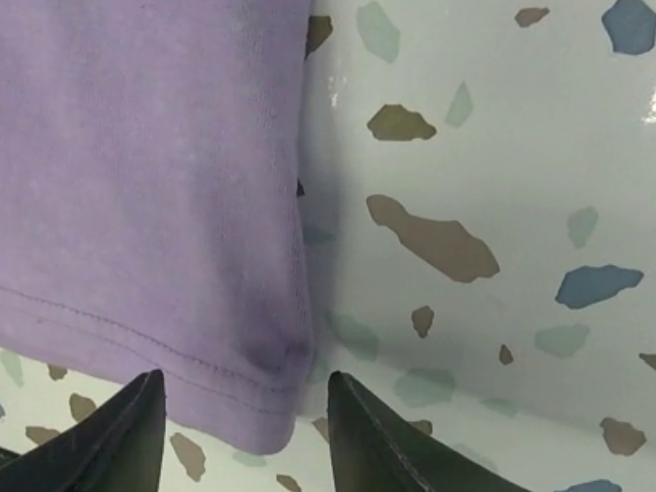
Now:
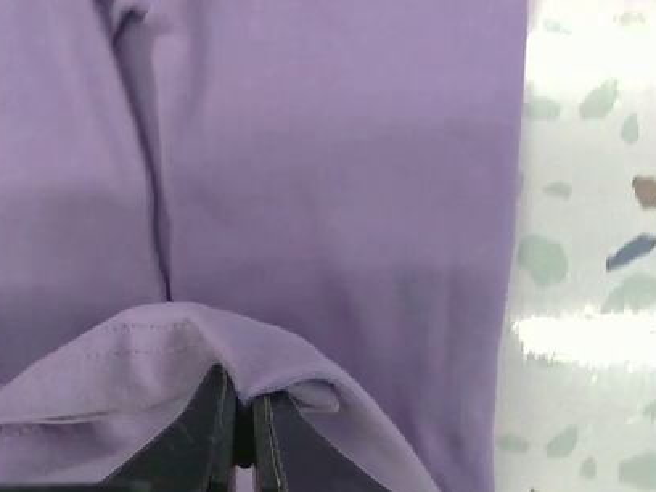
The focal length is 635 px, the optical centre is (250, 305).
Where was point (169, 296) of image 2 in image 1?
out of view
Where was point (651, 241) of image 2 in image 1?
out of view
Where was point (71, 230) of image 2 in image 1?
out of view
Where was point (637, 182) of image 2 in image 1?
out of view
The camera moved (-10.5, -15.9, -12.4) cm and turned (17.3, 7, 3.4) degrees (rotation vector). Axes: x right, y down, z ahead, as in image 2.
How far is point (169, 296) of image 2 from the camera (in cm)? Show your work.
In image 1: out of view, so can't triangulate
Estimated depth ~ 25.0 cm
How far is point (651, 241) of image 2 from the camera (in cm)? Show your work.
In image 1: out of view, so can't triangulate
Estimated depth ~ 20.3 cm
